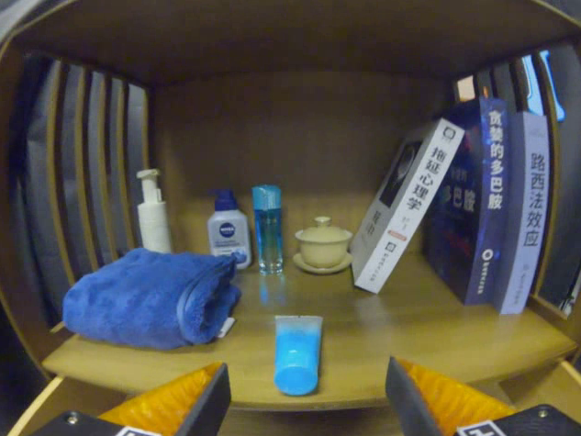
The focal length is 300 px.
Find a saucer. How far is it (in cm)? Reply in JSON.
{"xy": [334, 269], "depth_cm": 41.3}
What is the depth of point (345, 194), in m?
0.485
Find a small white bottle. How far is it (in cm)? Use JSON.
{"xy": [228, 229], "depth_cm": 42.4}
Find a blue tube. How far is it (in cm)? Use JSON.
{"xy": [297, 354], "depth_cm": 19.7}
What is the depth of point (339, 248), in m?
0.406
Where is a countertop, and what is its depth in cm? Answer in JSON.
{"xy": [413, 332], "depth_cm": 27.0}
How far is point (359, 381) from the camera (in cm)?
20.9
